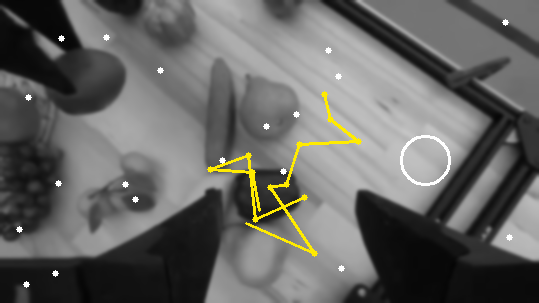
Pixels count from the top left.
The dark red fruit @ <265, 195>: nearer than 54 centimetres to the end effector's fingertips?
yes
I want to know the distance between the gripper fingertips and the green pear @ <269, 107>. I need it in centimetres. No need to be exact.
24
